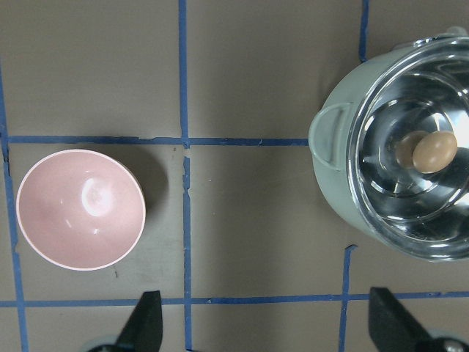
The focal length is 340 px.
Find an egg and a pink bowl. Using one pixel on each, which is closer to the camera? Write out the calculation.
Egg: pixel (435, 152), depth: about 39.8 cm
Pink bowl: pixel (80, 203), depth: about 47.2 cm
Comparison: 39.8 < 47.2
Closer to the camera: egg
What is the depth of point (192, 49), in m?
0.467
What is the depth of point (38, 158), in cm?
49.0
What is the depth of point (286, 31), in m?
0.464
